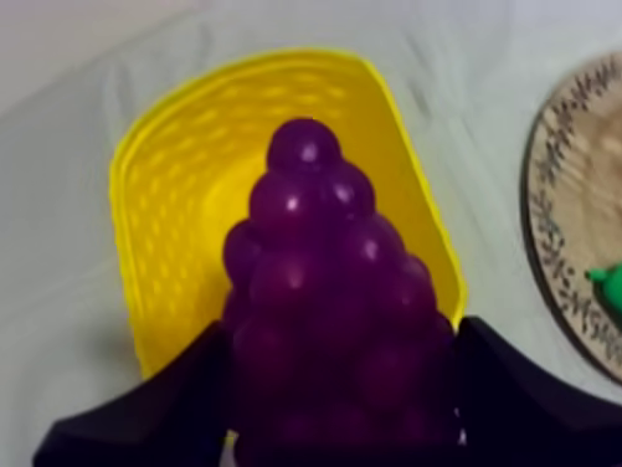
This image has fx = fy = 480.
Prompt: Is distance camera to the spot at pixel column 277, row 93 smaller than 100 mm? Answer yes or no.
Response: No

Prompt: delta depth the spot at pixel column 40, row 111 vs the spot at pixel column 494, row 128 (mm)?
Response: Roughly 88 mm

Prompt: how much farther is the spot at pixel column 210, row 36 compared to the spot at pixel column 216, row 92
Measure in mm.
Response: Roughly 132 mm

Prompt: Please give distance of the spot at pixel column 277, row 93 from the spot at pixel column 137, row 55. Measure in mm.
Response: Roughly 221 mm

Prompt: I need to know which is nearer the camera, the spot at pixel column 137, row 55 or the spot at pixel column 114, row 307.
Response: The spot at pixel column 114, row 307

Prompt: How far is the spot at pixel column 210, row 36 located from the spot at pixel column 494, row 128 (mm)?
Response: Roughly 291 mm

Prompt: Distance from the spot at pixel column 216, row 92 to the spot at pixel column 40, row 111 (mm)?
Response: Roughly 288 mm

